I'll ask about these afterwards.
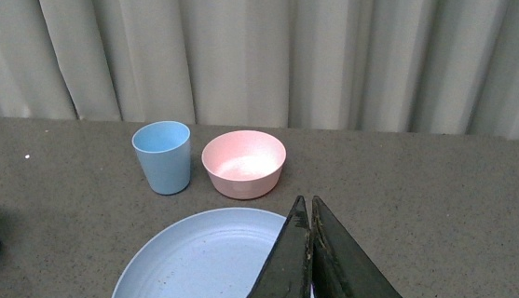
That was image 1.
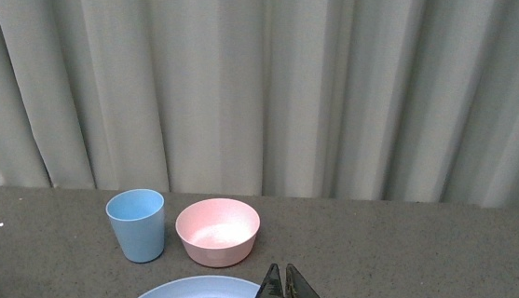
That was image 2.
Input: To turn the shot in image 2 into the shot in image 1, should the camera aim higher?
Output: no
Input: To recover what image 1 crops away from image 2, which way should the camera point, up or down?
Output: up
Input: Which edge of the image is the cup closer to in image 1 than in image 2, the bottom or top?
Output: top
